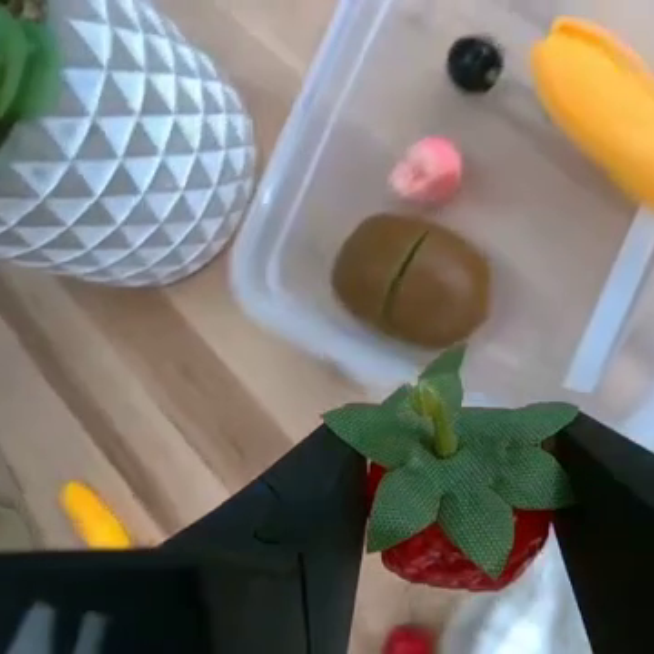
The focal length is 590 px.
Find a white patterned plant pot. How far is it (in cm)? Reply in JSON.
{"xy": [106, 164], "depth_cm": 21.4}
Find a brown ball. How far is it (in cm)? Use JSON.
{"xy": [411, 278], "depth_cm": 22.6}
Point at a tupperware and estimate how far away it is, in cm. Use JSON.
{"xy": [360, 148], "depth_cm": 28.7}
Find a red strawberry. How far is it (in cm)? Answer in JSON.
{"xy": [453, 509], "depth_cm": 8.5}
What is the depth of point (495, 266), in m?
0.26
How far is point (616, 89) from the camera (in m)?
0.22
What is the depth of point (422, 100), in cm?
28.0
